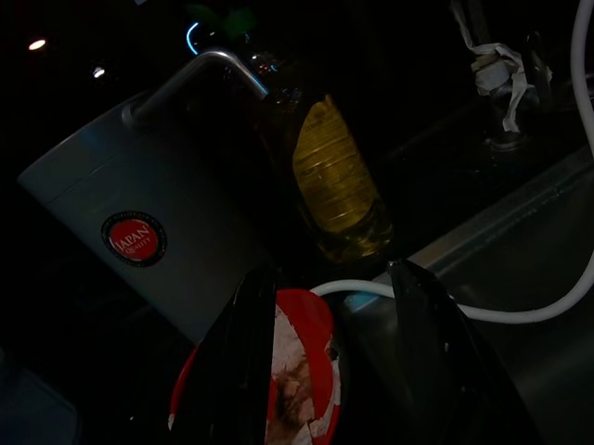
Prompt: From where the camera is, is point (574, 222) the more distant one compared to point (49, 169)?
Response: Yes

Prompt: From where the camera is, is point (262, 64) the more distant one compared to point (45, 176)?
Response: Yes

Prompt: From where the camera is, is point (542, 323) the more distant one compared to point (223, 227)?
Response: Yes

Prompt: Give me the range from the camera to point (539, 211).
Response: 39.5 cm

